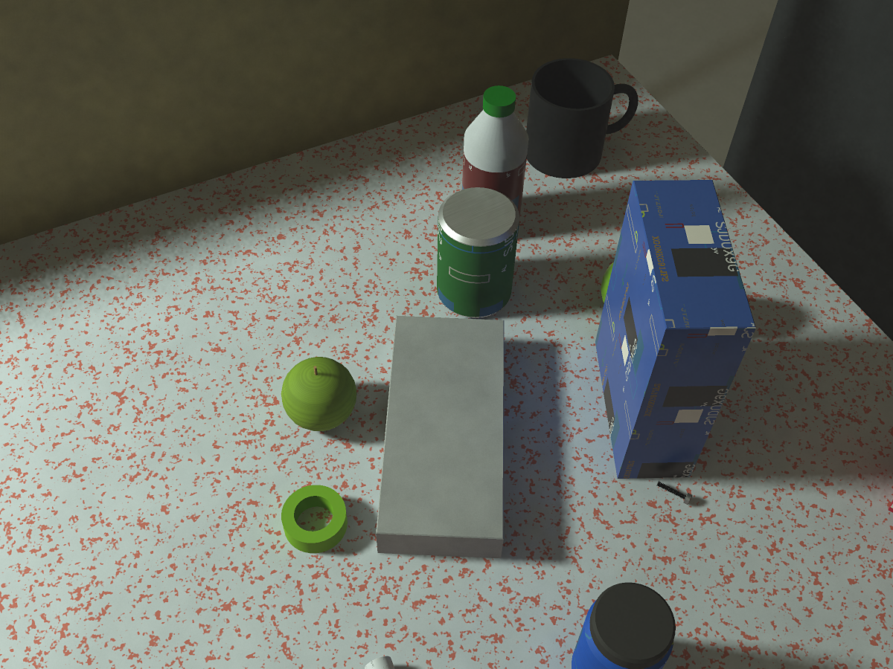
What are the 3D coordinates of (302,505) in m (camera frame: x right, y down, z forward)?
(-0.120, 0.142, 0.801)

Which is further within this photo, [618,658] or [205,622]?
[205,622]

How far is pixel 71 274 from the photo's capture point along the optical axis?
96.3 cm

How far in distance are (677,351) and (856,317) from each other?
0.356 m

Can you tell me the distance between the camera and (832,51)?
1.236m

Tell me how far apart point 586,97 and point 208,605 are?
66.4 cm

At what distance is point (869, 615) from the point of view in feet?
2.503

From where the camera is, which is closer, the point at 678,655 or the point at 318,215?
the point at 678,655

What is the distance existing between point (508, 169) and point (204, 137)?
0.327 meters

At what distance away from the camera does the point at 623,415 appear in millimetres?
802

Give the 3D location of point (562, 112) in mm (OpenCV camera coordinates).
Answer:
(120, -228, 992)

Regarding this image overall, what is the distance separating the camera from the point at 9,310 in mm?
934

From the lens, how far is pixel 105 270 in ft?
3.173

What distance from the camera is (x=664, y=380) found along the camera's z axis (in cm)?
71.6

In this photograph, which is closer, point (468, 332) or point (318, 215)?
point (468, 332)

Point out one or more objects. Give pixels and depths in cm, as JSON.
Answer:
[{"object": "box", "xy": [670, 328], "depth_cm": 66.7}, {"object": "bottle", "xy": [496, 147], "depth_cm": 90.6}]

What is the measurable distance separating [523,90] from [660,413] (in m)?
0.541

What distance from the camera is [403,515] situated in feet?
2.519
